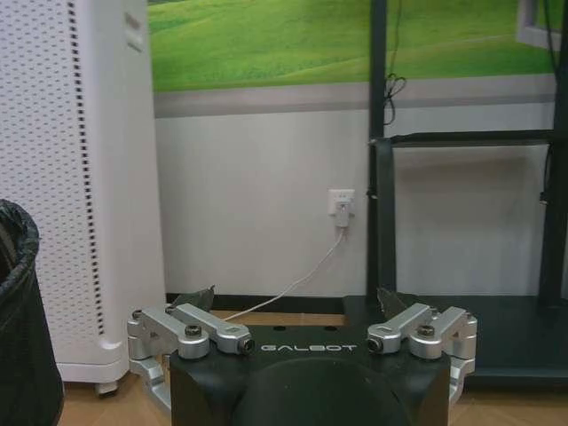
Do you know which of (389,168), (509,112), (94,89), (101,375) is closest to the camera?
(94,89)

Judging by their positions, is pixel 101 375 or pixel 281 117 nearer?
pixel 101 375

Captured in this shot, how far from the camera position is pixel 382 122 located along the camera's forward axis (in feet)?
3.157

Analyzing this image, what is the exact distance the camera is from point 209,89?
1.137 metres

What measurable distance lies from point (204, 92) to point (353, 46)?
1.628 ft

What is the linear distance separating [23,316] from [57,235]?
0.454 metres

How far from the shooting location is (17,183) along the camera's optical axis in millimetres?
693

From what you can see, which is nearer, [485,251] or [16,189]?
[16,189]

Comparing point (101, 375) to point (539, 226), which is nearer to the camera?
point (101, 375)

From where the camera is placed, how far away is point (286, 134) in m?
1.132

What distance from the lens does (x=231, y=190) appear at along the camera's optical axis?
1180mm

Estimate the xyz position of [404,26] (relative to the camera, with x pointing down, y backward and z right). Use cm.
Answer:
(-57.6, -104.4, 37.7)

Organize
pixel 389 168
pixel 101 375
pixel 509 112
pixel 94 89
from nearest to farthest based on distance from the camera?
pixel 94 89 → pixel 101 375 → pixel 389 168 → pixel 509 112

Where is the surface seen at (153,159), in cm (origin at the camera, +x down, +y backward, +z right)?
(-15.1, -92.7, -33.7)

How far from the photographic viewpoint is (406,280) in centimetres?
116.0

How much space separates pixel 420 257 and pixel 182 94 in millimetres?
956

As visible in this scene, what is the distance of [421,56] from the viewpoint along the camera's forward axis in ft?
3.450

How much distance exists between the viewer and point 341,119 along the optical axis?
43.55 inches

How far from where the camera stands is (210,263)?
122.7 cm

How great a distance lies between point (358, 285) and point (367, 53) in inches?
29.43

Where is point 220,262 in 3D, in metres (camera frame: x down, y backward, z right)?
(0.163, -1.222, -0.208)

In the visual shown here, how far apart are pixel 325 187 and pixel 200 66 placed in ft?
1.873

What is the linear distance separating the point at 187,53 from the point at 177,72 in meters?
0.067
